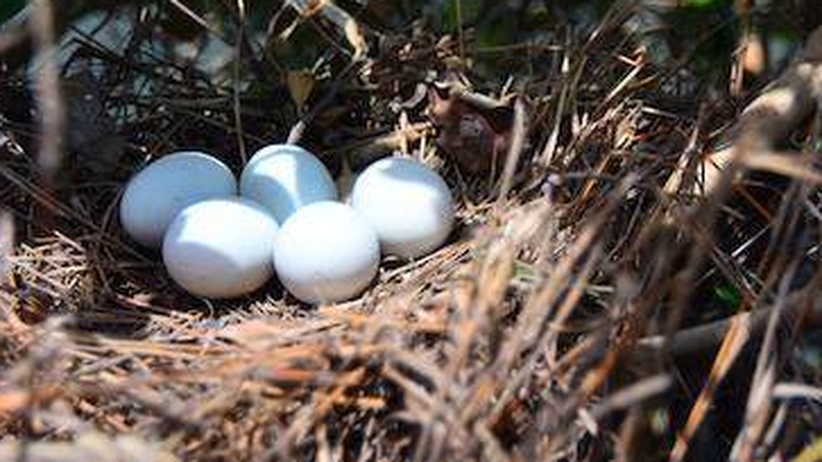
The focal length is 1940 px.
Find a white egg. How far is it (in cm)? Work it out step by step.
Location: (220, 247)
Opposite edges: (164, 263), (277, 232)
Size in the image = sqrt((277 - 164)^2 + (263 - 232)^2) = 117 px
True size ≈ 4.2 cm
Depth = focal length * true size / size in the image = 1940 * 4.2 / 117 = 69.6 cm
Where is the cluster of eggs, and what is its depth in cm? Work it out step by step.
Location: (284, 220)
Opposite edges: (123, 220), (451, 220)
Size in the image = 451 - 123 = 328 px
True size ≈ 12.2 cm
Depth = focal length * true size / size in the image = 1940 * 12.2 / 328 = 72.2 cm
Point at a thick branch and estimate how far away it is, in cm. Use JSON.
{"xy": [816, 53], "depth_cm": 69.4}
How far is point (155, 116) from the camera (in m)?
0.779
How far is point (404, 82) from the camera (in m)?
0.778
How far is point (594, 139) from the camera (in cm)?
72.3
